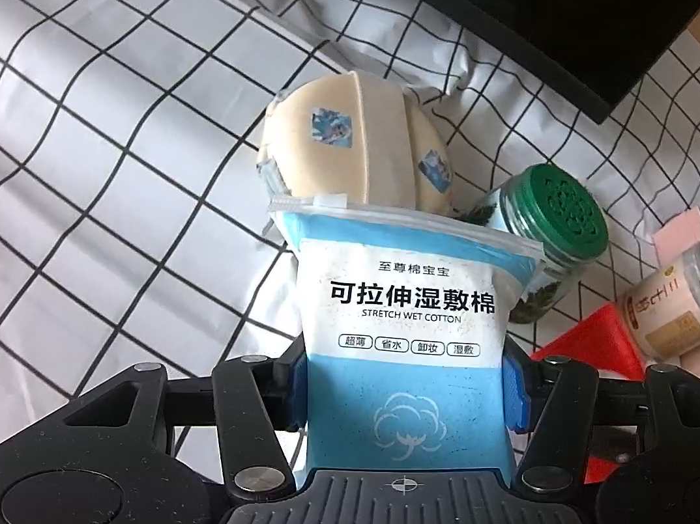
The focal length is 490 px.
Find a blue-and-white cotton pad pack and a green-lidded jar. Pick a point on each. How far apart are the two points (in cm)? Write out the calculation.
Blue-and-white cotton pad pack: pixel (406, 296), depth ≈ 11.9 cm
Green-lidded jar: pixel (543, 205), depth ≈ 24.8 cm
Offset across the image ≈ 7.6 cm
Depth offset = 24.8 − 11.9 = 12.9 cm
Distance = √(offset across the image² + depth offset²) = √(7.6² + 12.9²) = 15.0 cm
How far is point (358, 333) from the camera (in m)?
0.114
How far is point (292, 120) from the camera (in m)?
0.203
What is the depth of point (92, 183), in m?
0.199
